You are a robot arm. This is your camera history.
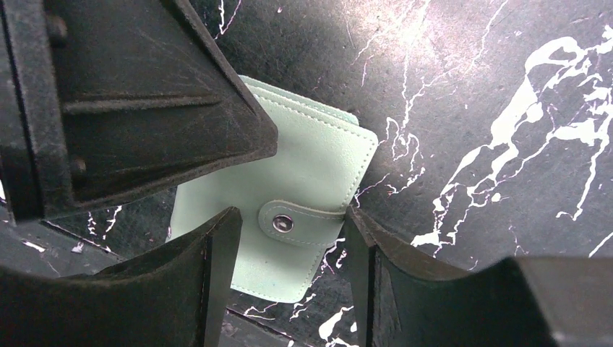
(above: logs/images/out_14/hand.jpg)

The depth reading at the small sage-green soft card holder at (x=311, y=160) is 0.141 m.
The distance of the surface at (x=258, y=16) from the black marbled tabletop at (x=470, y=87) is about 0.097 m.
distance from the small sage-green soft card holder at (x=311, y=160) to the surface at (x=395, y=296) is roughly 0.084 m
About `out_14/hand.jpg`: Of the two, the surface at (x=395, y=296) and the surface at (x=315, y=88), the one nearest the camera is the surface at (x=395, y=296).
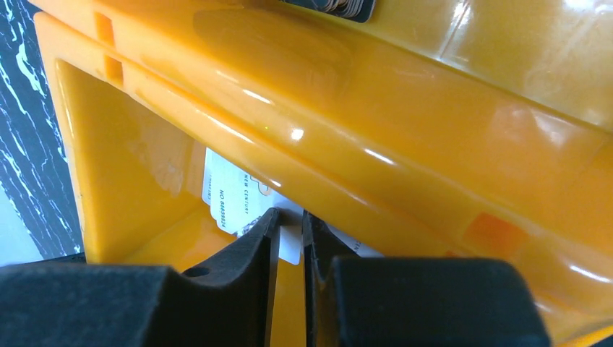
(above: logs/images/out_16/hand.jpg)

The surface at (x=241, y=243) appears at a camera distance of 0.096 m.
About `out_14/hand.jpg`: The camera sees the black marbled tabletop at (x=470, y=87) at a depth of 0.137 m.
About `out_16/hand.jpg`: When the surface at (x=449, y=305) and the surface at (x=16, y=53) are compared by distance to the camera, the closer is the surface at (x=449, y=305).
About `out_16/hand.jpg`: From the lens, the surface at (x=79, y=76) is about 0.098 m away.
